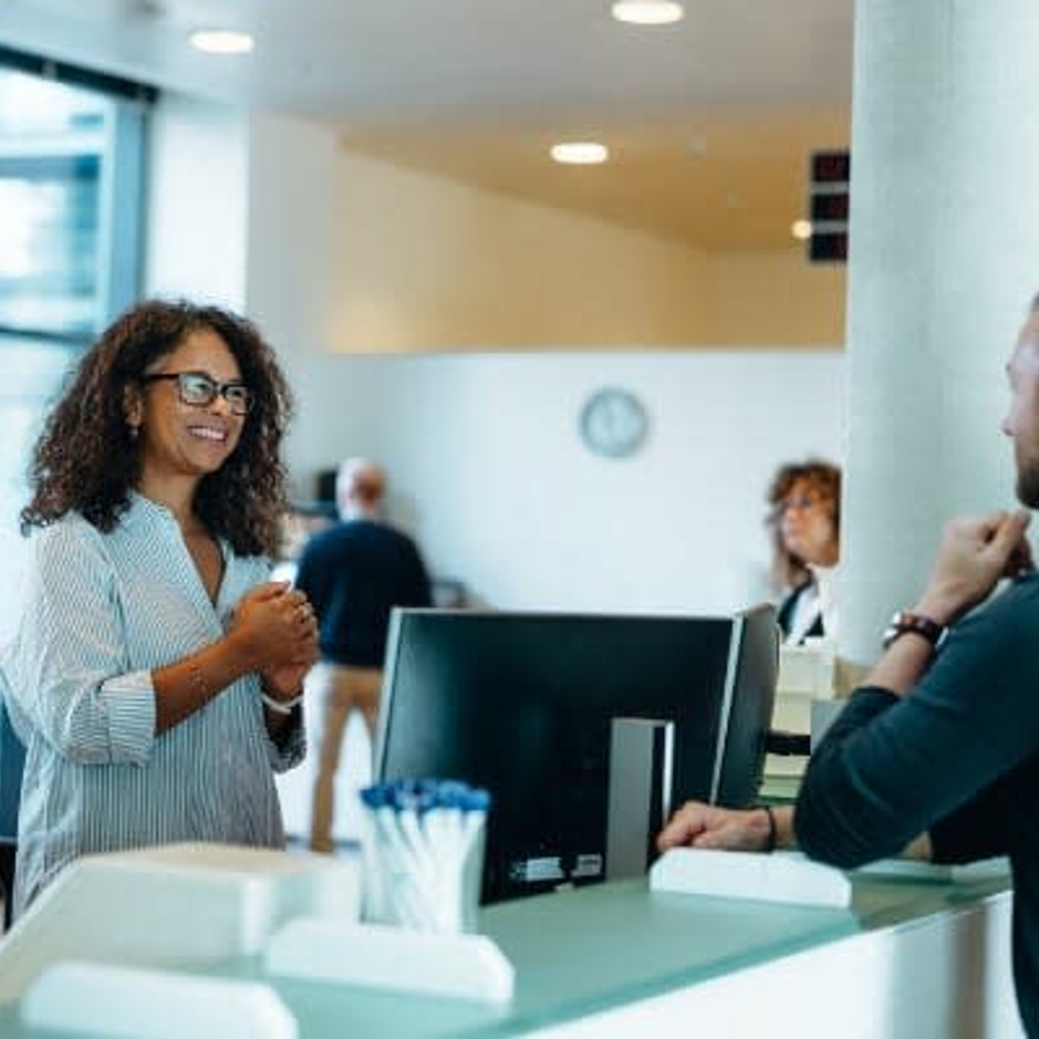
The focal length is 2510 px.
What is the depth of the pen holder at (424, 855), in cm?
208.4
